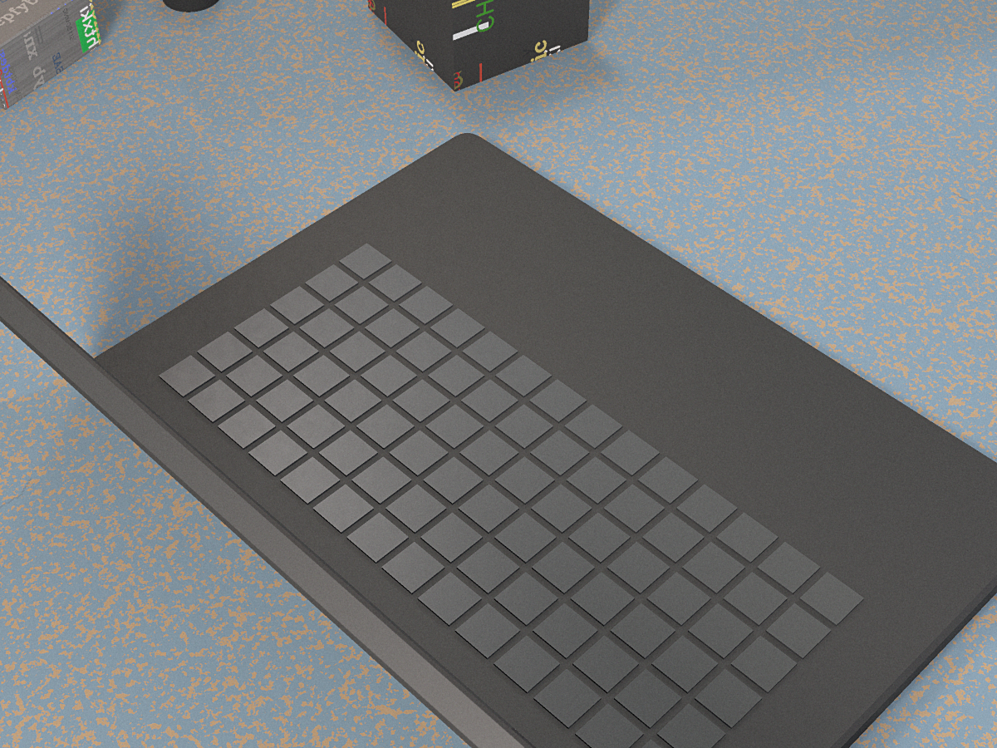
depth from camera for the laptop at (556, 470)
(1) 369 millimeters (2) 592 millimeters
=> 2
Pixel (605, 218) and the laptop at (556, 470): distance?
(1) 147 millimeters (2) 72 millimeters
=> 1
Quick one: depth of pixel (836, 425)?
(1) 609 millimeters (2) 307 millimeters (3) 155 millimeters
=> 1
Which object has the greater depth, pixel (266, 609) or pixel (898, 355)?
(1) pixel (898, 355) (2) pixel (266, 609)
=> 1
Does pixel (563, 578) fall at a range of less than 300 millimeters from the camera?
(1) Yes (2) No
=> 2
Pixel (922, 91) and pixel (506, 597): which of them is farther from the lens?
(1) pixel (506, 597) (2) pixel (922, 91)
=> 2
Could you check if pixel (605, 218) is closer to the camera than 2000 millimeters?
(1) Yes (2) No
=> 1
